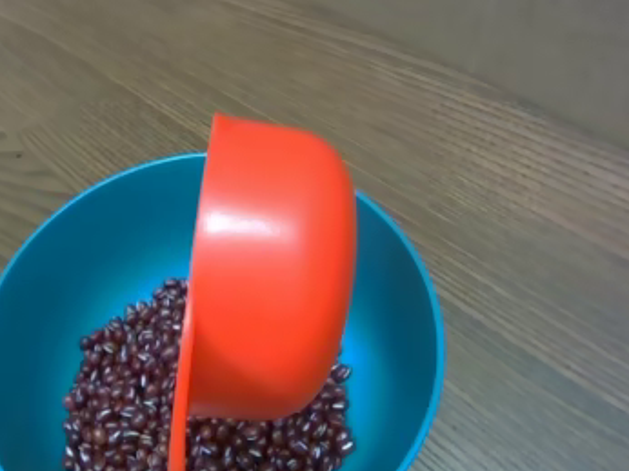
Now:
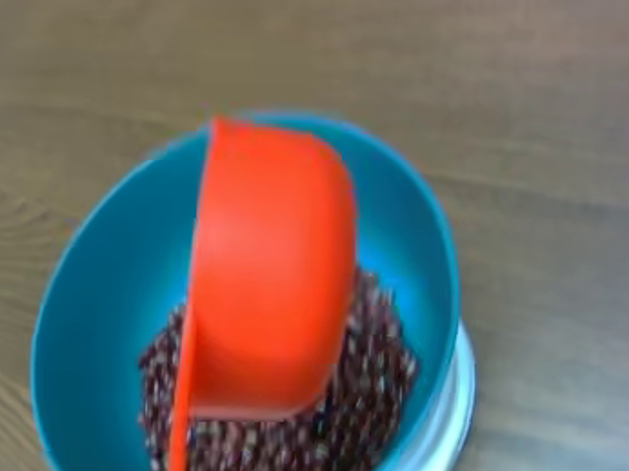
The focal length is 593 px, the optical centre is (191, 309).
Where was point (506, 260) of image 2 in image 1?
hidden
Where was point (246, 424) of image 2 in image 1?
hidden
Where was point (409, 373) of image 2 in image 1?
[343, 451]
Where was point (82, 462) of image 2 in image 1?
[6, 427]
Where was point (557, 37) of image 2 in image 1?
[544, 200]
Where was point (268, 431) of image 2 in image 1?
[198, 459]
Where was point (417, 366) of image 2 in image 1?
[351, 448]
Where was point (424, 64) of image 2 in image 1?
[429, 172]
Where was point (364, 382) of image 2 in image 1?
[301, 444]
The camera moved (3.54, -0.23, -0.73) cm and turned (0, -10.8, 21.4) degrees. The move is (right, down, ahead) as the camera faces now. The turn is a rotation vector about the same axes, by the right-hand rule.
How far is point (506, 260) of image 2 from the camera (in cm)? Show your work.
Match in image 1: hidden, so can't triangulate
Depth ≈ 27.4 cm
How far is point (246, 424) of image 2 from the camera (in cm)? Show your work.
Match in image 1: hidden, so can't triangulate
Depth ≈ 23.4 cm
